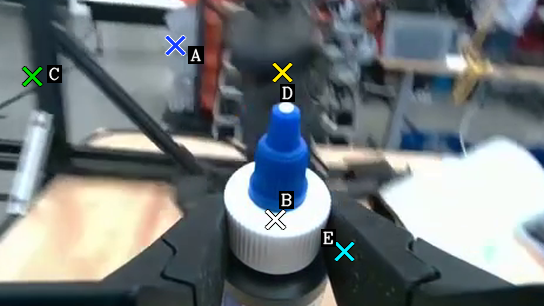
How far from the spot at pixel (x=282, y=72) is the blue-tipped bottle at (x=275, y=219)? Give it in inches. 8.6 in
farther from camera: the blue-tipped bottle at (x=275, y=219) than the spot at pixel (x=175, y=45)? Nope
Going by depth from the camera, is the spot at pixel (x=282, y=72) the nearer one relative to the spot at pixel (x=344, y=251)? Nope
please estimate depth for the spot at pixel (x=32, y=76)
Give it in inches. 19.9 in
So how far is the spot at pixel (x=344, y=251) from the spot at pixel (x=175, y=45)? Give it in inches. 98.4 in
